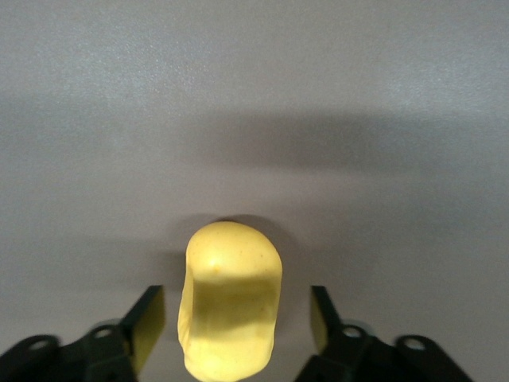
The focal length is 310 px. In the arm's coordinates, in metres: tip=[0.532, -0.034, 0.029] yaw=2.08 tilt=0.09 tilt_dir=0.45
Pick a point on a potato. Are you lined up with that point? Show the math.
Potato: pixel (230, 310)
Going straight down, the gripper lands at: (237, 311)
Error right in the picture ≈ -0.003 m
Error up in the picture ≈ 0.005 m
Picture right, in the arm's axes = (cos(yaw), sin(yaw)) = (cos(2.08), sin(2.08)) = (-0.487, 0.873)
Picture up, in the arm's axes = (-sin(yaw), cos(yaw)) = (-0.873, -0.487)
Move = error right · picture right + error up · picture up = -0.003 · (-0.487, 0.873) + 0.005 · (-0.873, -0.487) = (-0.003, -0.005) m
Target = tip + move = (0.532, -0.034) + (-0.003, -0.005) = (0.529, -0.039) m
Length of the move = √((-0.003)² + (-0.005)²) = 0.006 m
Lined up (within 0.02 m)? 0.006 < 0.02, so yes
